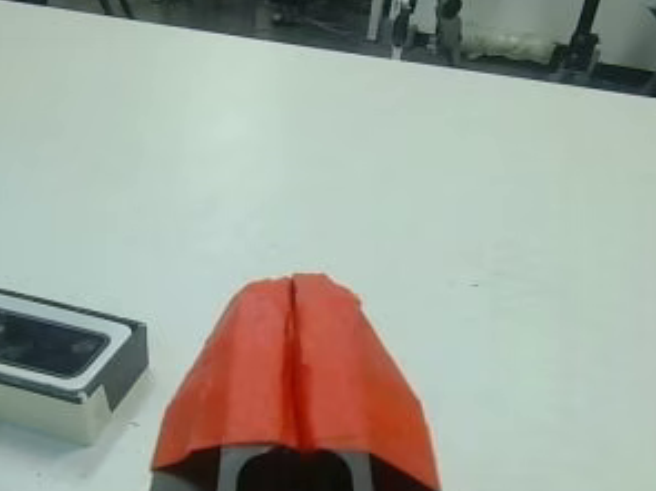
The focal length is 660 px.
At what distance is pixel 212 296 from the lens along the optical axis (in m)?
0.31

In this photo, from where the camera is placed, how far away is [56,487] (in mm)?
203

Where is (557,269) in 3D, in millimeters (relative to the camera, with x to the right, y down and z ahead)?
(121, 14, 362)

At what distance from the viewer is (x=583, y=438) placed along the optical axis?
250 mm

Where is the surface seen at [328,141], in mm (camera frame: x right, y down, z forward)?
(-1, -74, 503)

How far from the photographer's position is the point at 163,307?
0.980 feet

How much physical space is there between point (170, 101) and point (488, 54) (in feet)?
11.13

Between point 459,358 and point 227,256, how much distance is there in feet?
0.43

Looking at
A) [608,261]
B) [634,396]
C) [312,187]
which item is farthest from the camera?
[312,187]

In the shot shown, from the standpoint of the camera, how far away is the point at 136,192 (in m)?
0.40

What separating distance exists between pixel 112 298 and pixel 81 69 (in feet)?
1.20

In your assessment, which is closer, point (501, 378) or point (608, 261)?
point (501, 378)

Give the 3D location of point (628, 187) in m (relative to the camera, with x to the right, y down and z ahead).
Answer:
(0.201, -0.037, 0.472)

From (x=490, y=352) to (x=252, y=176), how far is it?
0.683 ft

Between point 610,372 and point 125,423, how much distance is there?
0.20 m

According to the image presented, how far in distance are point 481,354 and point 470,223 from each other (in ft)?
0.42

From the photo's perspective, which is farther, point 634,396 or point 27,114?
point 27,114

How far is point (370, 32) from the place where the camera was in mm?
3662

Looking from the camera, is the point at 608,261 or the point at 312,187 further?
the point at 312,187

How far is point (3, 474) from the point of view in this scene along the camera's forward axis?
0.21 metres

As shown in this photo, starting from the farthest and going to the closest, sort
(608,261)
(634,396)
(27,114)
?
(27,114) > (608,261) > (634,396)

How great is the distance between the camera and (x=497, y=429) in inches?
9.80

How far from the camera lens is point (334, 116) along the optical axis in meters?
0.55
